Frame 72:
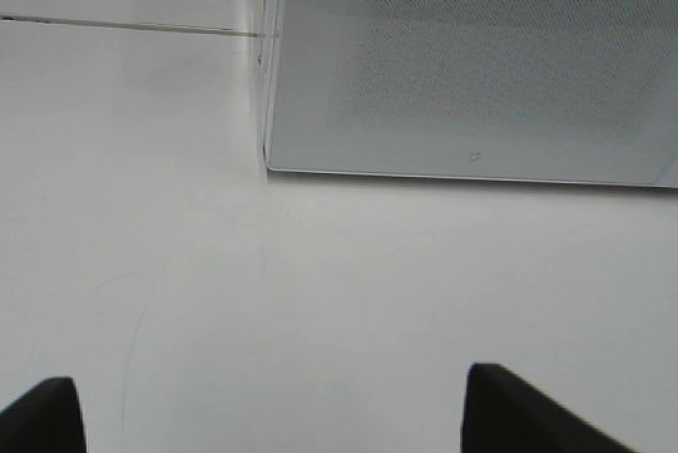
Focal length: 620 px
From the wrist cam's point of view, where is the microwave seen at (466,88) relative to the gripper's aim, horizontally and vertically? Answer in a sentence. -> It needs 14.9 cm right and 3.7 cm up.
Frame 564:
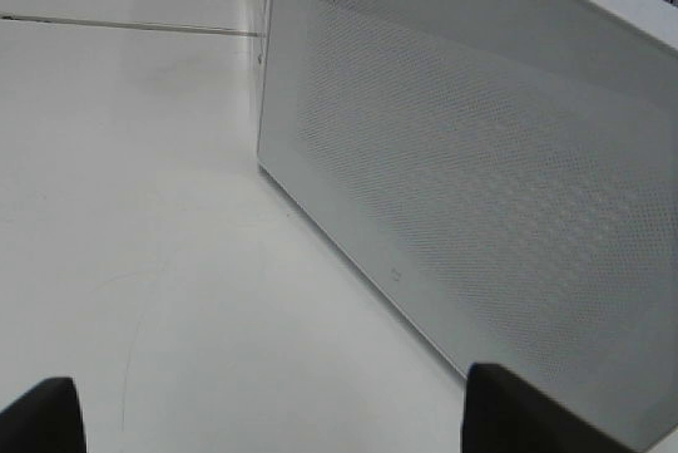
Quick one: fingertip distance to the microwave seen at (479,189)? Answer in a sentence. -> I'd put it at 24.9 cm.
